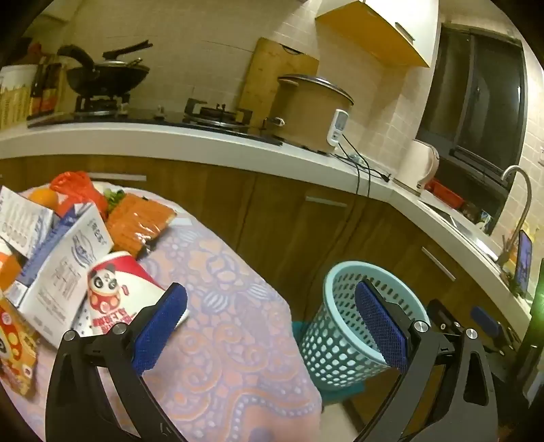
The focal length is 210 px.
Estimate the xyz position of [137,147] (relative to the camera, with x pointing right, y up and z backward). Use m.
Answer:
(-0.242, 0.141, -0.299)

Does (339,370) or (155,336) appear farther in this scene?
(339,370)

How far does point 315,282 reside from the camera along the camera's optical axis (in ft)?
2.356

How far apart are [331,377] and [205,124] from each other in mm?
686

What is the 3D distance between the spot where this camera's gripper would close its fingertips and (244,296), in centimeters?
10.4

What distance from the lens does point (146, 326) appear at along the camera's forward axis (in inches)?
2.59

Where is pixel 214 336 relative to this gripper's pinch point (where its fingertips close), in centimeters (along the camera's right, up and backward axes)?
(-5.2, -6.6, -3.6)

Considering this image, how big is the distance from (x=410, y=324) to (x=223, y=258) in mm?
228

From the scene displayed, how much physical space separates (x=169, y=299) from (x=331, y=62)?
46.39 inches

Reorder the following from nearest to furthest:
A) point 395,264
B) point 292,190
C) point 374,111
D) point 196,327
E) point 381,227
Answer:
1. point 196,327
2. point 292,190
3. point 395,264
4. point 381,227
5. point 374,111

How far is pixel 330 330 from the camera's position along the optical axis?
31.5 centimetres

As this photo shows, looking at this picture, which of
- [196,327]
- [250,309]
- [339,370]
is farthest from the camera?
[339,370]

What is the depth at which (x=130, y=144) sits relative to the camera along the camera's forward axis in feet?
0.955

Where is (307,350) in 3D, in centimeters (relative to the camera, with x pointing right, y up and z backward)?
(7.6, -26.9, -39.1)

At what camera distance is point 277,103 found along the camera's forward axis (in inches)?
23.07

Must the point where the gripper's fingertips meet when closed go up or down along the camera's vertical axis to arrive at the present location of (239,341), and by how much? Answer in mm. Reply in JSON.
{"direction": "down", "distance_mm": 73}

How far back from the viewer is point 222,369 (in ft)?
0.463

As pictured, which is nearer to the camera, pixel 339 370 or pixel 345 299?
pixel 339 370

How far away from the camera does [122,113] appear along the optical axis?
1.110 feet

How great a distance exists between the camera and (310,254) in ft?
2.062

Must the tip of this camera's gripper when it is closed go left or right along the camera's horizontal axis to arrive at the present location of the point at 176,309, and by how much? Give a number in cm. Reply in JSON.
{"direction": "left", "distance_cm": 4.9}

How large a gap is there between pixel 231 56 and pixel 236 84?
0.472ft

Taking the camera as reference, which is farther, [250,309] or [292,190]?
[292,190]

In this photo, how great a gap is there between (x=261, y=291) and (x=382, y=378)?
63.2 cm

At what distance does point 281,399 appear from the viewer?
0.431 ft

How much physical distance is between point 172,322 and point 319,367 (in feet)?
1.258

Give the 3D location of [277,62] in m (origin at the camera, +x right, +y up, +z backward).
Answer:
(0.027, 0.726, -0.719)
